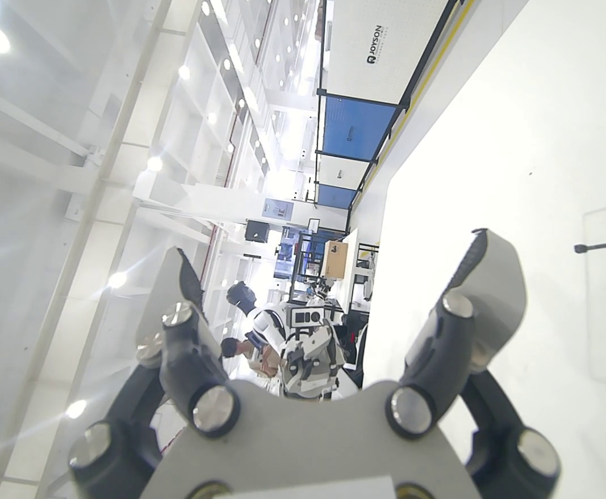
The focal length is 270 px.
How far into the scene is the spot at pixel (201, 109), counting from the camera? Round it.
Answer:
482cm
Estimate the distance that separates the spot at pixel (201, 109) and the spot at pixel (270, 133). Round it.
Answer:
146cm
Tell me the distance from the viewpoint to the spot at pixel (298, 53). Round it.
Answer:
541cm
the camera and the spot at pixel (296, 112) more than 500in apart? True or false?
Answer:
False
